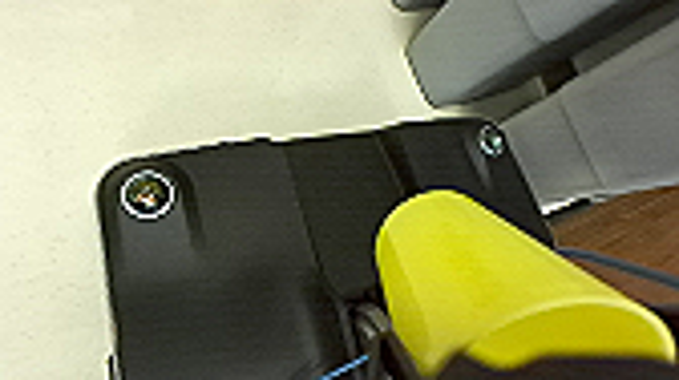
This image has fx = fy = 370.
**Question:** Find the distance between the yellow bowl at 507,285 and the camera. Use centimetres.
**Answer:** roughly 12.8 cm

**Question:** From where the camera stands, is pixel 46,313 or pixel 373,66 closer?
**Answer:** pixel 46,313

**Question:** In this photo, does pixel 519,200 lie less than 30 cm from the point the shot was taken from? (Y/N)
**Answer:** N

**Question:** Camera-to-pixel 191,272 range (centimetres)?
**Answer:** roughly 41.4 cm

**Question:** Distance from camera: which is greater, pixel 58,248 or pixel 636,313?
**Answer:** pixel 58,248

